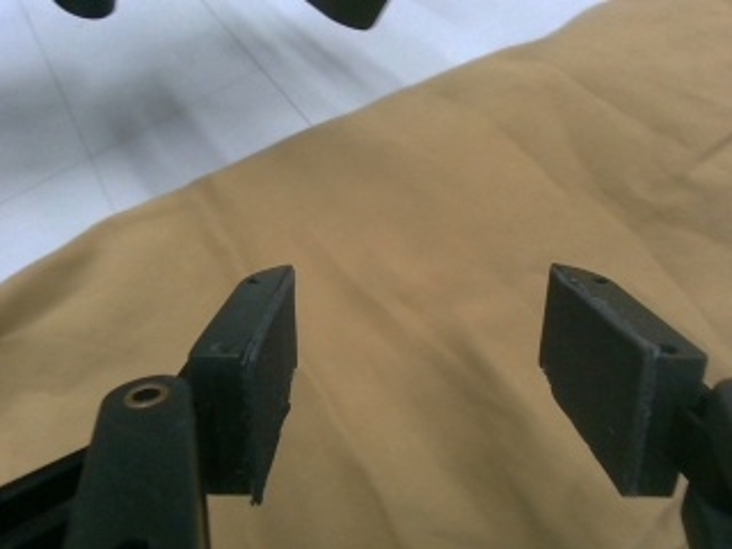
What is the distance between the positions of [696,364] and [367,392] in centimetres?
9.9

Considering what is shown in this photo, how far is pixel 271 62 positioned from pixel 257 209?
0.319 ft

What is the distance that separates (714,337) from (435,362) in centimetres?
8.0

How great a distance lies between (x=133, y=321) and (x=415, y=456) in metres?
0.114

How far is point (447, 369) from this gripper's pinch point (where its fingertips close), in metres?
0.046

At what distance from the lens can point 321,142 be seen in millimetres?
208

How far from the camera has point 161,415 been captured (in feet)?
0.207

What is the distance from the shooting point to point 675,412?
0.065m

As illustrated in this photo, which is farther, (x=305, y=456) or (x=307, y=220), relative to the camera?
(x=307, y=220)

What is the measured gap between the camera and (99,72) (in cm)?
27.0

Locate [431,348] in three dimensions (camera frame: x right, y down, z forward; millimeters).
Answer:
(20, 23, 154)

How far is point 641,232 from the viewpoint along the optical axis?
16.2cm

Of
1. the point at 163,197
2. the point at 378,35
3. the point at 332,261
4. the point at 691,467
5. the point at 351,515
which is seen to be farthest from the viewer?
the point at 378,35

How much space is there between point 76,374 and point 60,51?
0.684 ft

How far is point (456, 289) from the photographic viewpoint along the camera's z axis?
16.3cm

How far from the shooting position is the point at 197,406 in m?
0.070

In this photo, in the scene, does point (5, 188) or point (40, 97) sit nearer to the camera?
point (5, 188)

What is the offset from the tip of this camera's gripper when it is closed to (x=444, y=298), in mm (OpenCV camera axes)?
(15, 1, 50)

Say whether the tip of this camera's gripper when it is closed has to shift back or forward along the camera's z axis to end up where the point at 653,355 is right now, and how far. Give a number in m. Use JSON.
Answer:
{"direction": "back", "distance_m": 0.048}

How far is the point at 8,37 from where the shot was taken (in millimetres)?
299

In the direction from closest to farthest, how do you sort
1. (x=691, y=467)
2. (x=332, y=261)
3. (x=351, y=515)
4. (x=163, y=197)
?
(x=691, y=467), (x=351, y=515), (x=332, y=261), (x=163, y=197)

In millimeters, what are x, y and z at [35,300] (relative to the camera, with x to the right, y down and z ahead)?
(-129, 10, 195)

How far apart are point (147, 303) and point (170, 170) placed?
67mm

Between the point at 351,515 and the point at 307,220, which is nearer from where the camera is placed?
the point at 351,515

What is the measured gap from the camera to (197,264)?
19.3 centimetres

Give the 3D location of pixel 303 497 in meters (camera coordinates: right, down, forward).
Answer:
(-0.018, 0.062, 0.139)

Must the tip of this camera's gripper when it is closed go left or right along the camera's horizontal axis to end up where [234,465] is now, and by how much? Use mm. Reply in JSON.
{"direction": "left", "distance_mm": 29}
